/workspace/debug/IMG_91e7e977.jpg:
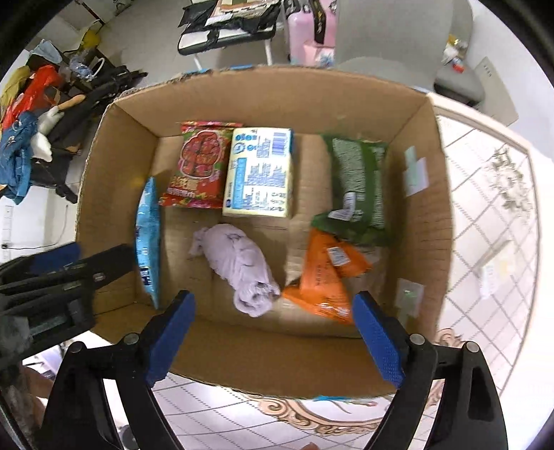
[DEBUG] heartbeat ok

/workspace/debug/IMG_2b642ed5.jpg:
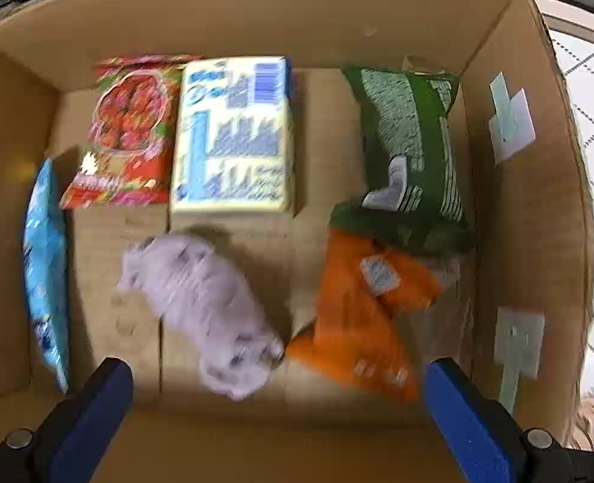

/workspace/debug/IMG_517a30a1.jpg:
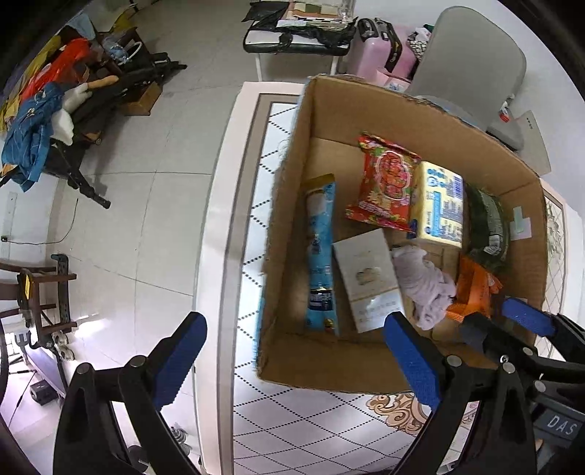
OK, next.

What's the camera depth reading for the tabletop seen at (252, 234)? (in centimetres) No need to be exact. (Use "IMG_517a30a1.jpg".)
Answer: ~26 centimetres.
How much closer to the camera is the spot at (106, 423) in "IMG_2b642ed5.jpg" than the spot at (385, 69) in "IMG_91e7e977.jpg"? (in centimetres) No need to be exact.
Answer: 44 centimetres.
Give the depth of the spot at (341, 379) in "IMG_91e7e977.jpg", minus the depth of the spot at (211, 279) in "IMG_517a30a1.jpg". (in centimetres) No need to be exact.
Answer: -12 centimetres.
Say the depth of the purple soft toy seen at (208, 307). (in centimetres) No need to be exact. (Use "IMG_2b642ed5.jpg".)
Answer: ~18 centimetres.
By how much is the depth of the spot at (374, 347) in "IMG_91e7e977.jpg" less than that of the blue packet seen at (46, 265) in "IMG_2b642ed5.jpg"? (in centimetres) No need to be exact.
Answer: 12 centimetres.
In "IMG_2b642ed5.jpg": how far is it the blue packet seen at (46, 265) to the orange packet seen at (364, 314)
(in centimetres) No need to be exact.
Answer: ~20 centimetres.
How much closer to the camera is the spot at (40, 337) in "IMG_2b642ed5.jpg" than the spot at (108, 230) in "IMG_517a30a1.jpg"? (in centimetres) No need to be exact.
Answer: 77 centimetres.
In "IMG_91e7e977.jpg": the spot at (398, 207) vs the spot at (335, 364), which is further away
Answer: The spot at (398, 207).
